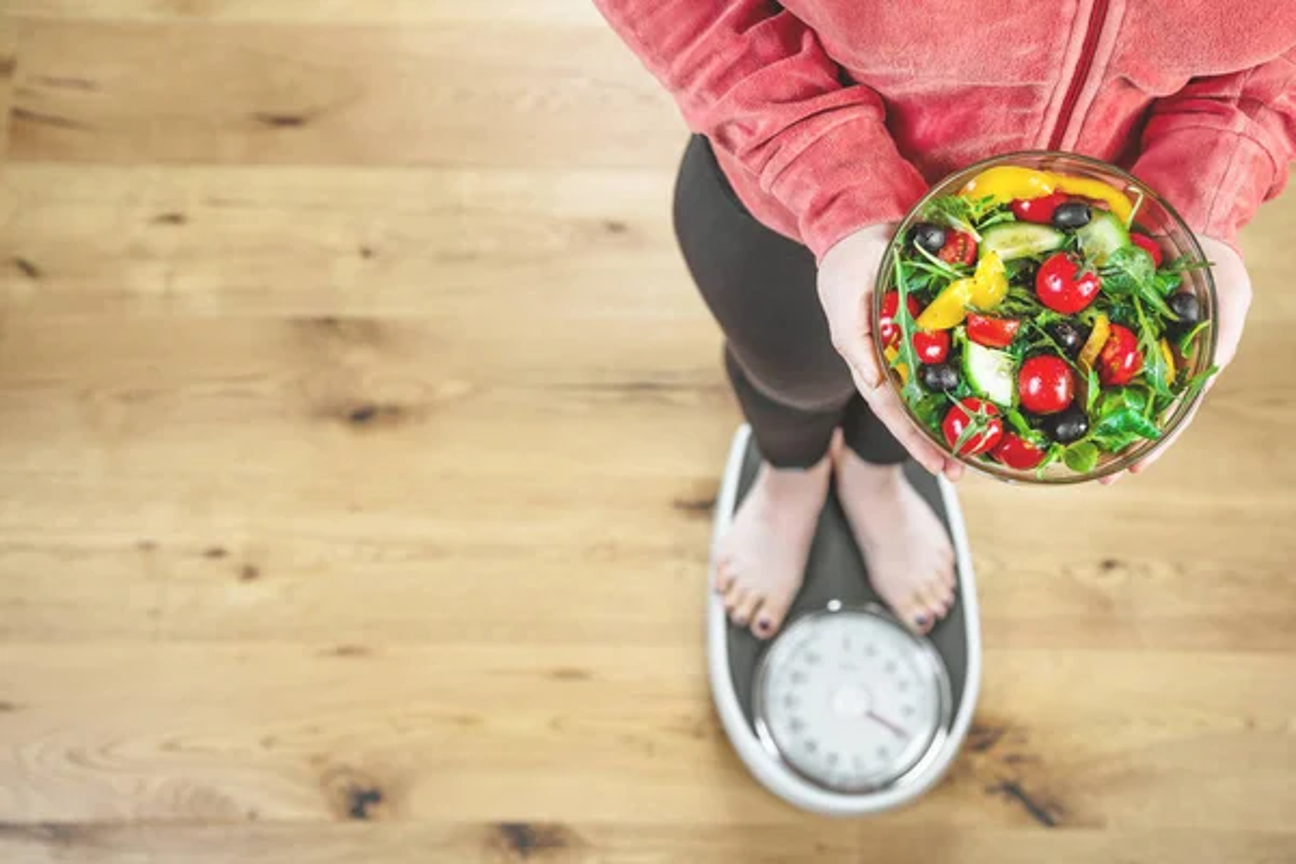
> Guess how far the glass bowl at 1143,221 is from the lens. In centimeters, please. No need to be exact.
109 centimeters
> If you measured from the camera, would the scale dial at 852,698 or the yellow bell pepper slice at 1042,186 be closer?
The yellow bell pepper slice
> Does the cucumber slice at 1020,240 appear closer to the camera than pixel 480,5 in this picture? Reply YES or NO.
YES
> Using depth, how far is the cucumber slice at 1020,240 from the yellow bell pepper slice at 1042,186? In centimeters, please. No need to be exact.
3 centimeters
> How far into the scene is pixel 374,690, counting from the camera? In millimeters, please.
1724 millimeters
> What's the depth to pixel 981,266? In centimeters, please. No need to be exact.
106 centimeters
